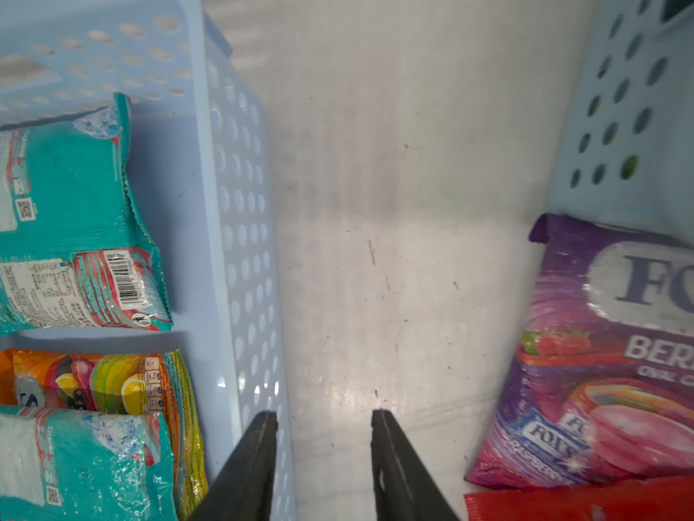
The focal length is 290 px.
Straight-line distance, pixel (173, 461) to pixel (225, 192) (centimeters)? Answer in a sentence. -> distance from pixel (173, 461) to pixel (225, 192) is roughly 18.1 cm
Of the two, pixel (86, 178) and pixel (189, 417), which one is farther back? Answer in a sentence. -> Of pixel (86, 178) and pixel (189, 417), the more remote from the camera is pixel (189, 417).
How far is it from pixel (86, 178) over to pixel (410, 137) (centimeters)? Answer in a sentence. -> The 3D distance between pixel (86, 178) and pixel (410, 137) comes to 18.0 cm.
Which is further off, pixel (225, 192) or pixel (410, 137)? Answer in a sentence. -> Of pixel (225, 192) and pixel (410, 137), the one with the larger depth is pixel (410, 137).
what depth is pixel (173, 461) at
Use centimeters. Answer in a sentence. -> Measured from the camera, pixel (173, 461) is 18.4 cm away.
